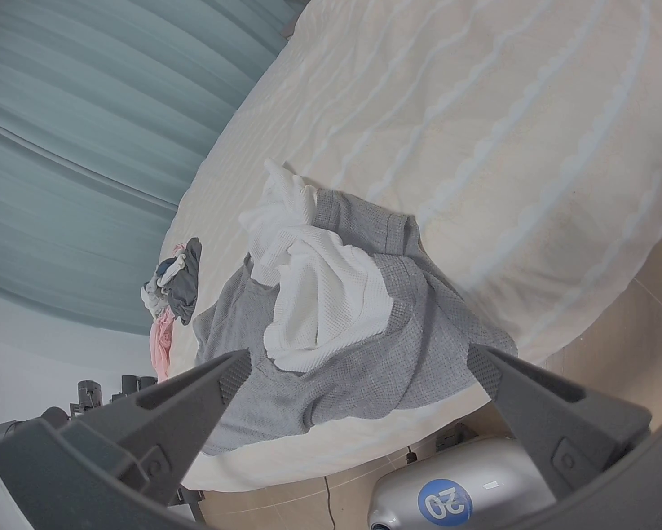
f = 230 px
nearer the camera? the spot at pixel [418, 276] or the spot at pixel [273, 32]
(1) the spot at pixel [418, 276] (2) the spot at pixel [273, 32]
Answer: (1) the spot at pixel [418, 276]
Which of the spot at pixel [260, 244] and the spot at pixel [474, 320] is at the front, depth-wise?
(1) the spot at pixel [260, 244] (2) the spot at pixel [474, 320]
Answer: (2) the spot at pixel [474, 320]
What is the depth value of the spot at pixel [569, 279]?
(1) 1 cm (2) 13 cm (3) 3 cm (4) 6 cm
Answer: (2) 13 cm
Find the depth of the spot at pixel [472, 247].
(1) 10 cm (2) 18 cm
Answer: (2) 18 cm
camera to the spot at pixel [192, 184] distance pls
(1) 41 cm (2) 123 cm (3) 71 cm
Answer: (2) 123 cm
